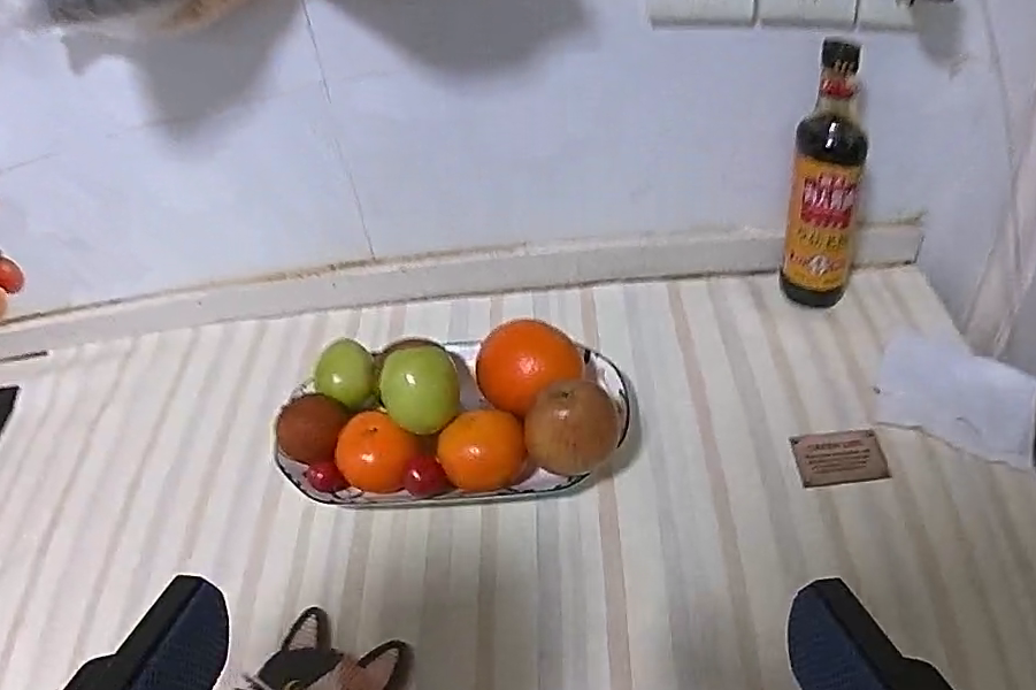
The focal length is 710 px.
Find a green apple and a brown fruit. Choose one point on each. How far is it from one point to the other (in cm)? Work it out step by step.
Green apple: pixel (417, 377), depth ≈ 47.6 cm
Brown fruit: pixel (570, 429), depth ≈ 44.7 cm
Difference in the image plane ≈ 10.5 cm
Depth difference = 47.6 - 44.7 = 2.9 cm
Distance = √(difference in the image plane² + depth difference²) = √(10.5² + 2.9²) = 10.9 cm
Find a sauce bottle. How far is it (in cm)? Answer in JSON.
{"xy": [833, 150], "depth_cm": 49.9}
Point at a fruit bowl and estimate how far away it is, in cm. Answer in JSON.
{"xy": [539, 482], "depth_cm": 50.2}
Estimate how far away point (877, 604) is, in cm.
40.7
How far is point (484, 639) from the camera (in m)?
0.432
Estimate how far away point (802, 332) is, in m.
0.589
